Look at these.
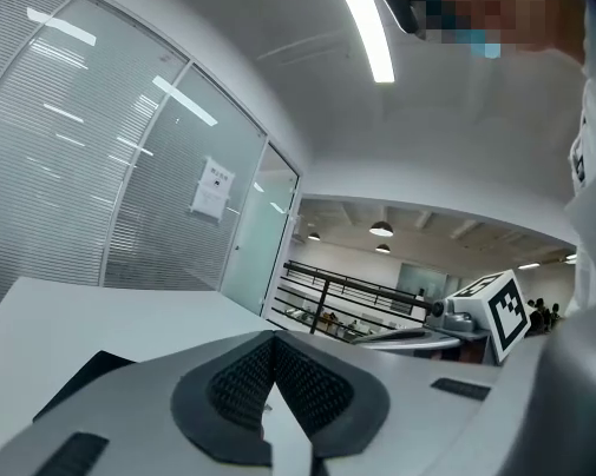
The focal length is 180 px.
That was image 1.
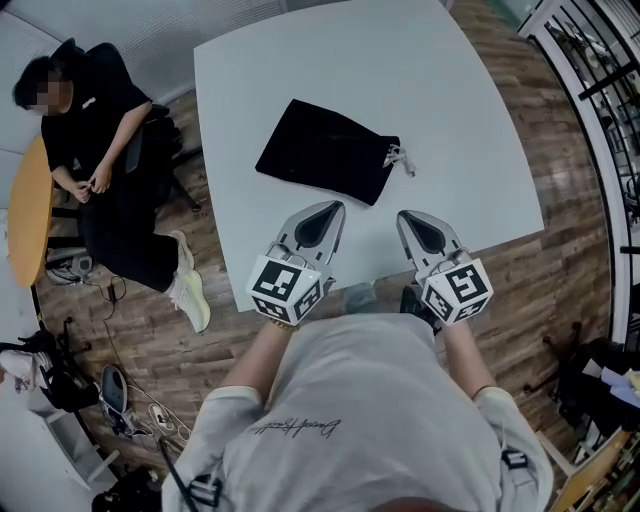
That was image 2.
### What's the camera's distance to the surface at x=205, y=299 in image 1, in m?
0.82 m

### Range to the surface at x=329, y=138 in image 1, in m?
2.76 m

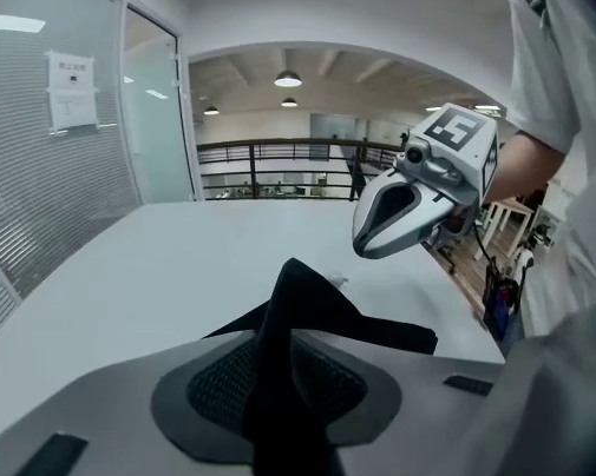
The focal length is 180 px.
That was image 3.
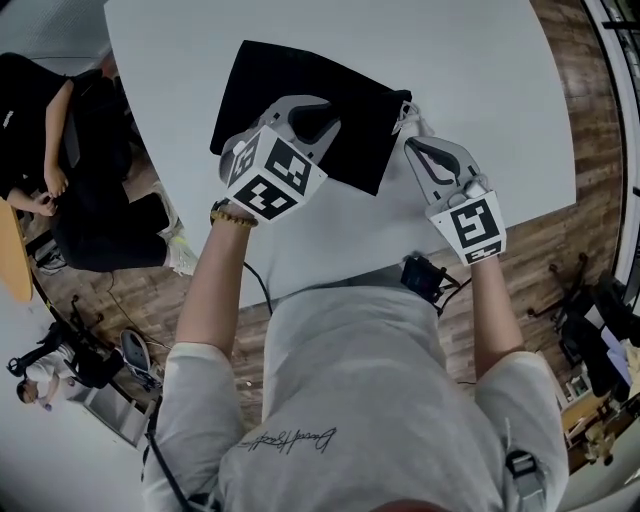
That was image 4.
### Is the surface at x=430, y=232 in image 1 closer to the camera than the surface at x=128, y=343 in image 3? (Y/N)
N

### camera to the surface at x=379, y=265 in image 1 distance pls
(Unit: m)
5.37 m

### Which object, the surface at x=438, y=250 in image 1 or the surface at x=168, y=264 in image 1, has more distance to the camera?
the surface at x=438, y=250 in image 1

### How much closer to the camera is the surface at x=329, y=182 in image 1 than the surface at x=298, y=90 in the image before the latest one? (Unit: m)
1.70 m

